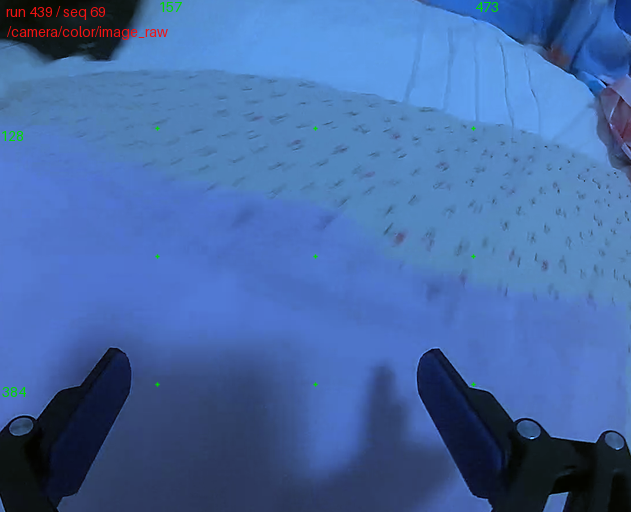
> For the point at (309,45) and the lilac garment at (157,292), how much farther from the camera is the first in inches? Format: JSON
{"estimate_in": 10.4}
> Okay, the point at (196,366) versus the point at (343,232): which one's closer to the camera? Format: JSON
{"estimate": "point at (196,366)"}
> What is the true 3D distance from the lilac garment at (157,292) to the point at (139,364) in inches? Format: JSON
{"estimate_in": 1.8}
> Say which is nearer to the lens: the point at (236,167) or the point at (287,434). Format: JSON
{"estimate": "point at (287,434)"}
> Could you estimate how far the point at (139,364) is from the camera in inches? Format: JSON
{"estimate_in": 6.8}
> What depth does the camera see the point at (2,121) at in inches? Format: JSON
{"estimate_in": 12.1}
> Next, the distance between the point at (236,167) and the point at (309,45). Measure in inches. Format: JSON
{"estimate_in": 12.1}
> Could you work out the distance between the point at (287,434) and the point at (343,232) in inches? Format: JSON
{"estimate_in": 5.5}
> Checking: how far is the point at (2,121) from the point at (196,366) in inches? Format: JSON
{"estimate_in": 17.3}
